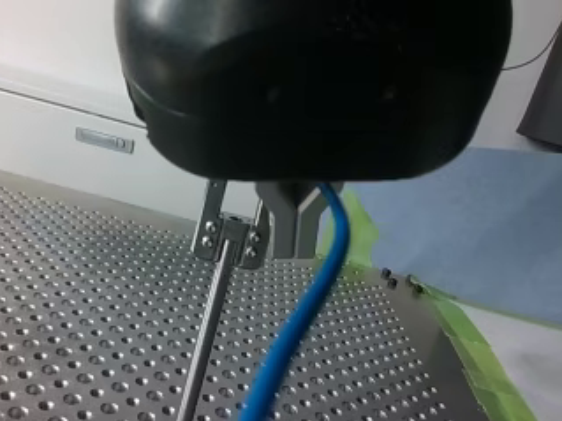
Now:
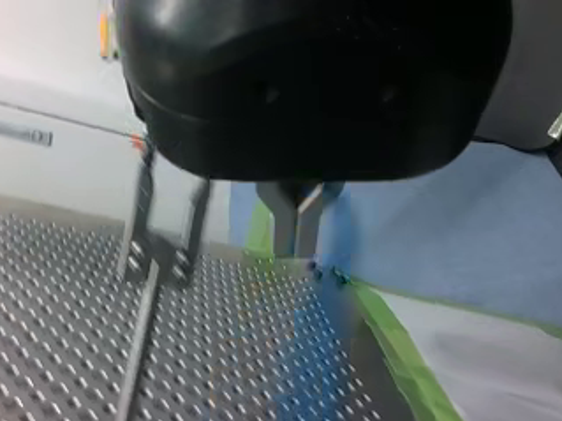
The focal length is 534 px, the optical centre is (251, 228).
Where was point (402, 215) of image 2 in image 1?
[485, 228]
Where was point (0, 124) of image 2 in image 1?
[86, 131]
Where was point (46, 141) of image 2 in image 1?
[129, 149]
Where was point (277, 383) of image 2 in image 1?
[345, 382]
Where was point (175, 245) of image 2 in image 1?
[246, 224]
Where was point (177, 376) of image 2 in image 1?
[244, 368]
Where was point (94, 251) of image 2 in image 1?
[169, 247]
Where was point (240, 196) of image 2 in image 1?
hidden
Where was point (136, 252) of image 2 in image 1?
[208, 229]
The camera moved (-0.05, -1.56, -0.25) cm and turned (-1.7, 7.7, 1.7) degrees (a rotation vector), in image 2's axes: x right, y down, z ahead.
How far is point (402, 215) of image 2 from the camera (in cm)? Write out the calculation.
Same point in image 1: (485, 228)
Lens distortion: small
Without the rotation = (485, 228) rotated by (1.7, -7.7, -1.7) degrees = (404, 207)
Parallax in y = 207 - 215 = -8 px, too small to triangulate
Depth by eye ≈ 95.0 cm
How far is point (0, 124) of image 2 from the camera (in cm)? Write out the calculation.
Same point in image 1: (86, 131)
Lens distortion: small
Without the rotation = (86, 131) rotated by (1.7, -7.7, -1.7) degrees = (-1, 115)
Parallax in y = 115 - 124 = -9 px, too small to triangulate
Depth by eye ≈ 102.3 cm
